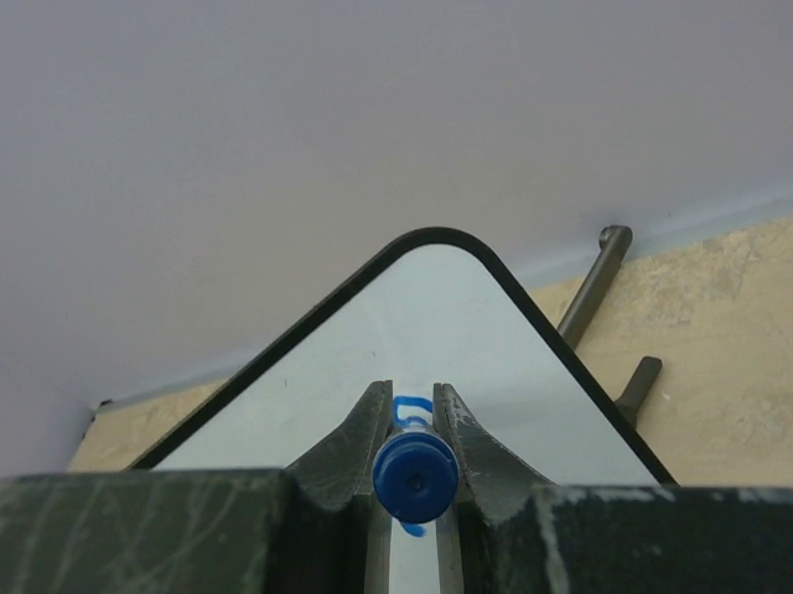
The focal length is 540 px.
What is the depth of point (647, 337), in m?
0.431
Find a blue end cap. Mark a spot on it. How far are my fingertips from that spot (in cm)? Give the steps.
Where the fingertips would meet: pixel (415, 399), depth ~ 14.8 cm
Blue end cap: pixel (414, 469), depth ~ 8.3 cm
Ahead = object depth - fingertip depth = 8.3 - 14.8 = -6.5 cm
Right of the fingertips ~ 0.1 cm
Down from the fingertips ~ -0.1 cm
Straight-line distance = sqrt(ahead**2 + right**2 + down**2) = sqrt((-6.5)**2 + 0.1**2 + (-0.1)**2) = 6.5 cm
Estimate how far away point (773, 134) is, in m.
0.423
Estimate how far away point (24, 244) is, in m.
0.615
